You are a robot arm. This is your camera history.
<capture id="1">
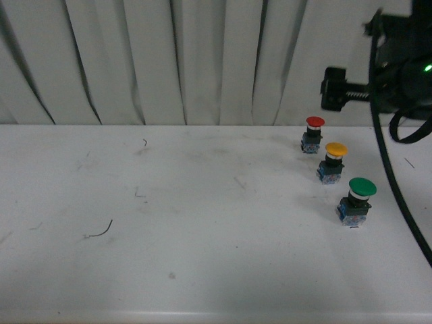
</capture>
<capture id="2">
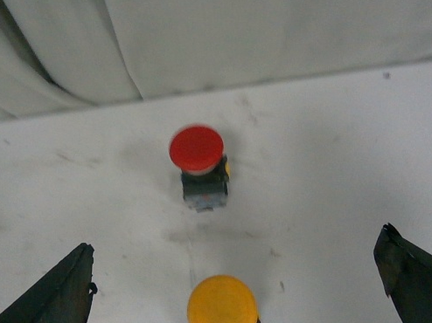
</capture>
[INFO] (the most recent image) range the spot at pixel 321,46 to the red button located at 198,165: 17.1 centimeters
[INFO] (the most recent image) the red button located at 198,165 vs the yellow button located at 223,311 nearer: the yellow button
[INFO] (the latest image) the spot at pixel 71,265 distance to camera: 8.4 centimeters
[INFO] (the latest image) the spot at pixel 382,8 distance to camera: 28.4 centimeters
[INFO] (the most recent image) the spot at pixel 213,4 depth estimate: 25.6 centimeters
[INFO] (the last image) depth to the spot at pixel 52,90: 31.9 centimeters
